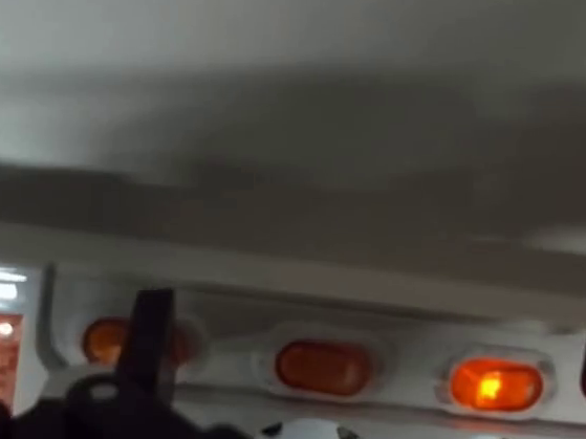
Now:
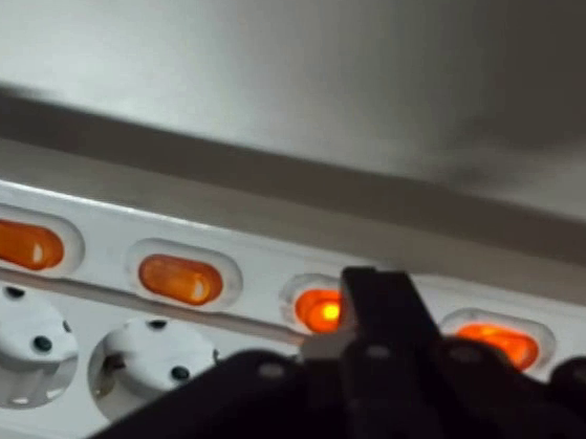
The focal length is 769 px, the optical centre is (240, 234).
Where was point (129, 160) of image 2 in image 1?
[218, 246]
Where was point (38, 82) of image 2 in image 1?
[115, 164]
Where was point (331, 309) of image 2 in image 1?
[491, 382]
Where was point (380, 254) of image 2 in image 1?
[531, 313]
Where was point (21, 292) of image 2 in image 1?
hidden
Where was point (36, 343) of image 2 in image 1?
out of view
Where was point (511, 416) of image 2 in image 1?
on the gripper
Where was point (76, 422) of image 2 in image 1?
out of view
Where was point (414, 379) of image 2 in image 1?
on the gripper
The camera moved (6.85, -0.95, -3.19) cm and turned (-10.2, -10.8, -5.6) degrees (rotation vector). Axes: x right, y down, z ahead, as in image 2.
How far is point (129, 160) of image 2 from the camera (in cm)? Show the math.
In image 1: (218, 246)
Lens distortion: small
With the camera's turn undone = (218, 246) rotated by (10.2, 10.8, 5.6) degrees = (371, 112)
Shift in x = 371 − 129 = 242 px
Pixels from centre = 371 − 240 = 131 px
Depth = (focal length × move right − pixels from centre × move ahead) ÷ shift = (769 × 6.85 − 131 × (-3.19)) ÷ 242 = (5267.65 − (-417.89)) ÷ 242 = 5685.54 ÷ 242 = 23.5 cm
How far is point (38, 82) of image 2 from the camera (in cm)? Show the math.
In image 1: (115, 164)
Lens distortion: small
With the camera's turn undone = (115, 164) rotated by (10.2, 10.8, 5.6) degrees = (274, 19)
Shift in x = 274 − 38 = 236 px
Pixels from centre = 274 − 240 = 34 px
Depth = (focal length × move right − pixels from centre × move ahead) ÷ shift = (769 × 6.85 − 34 × (-3.19)) ÷ 236 = (5267.65 − (-108.46)) ÷ 236 = 5376.11 ÷ 236 = 22.8 cm
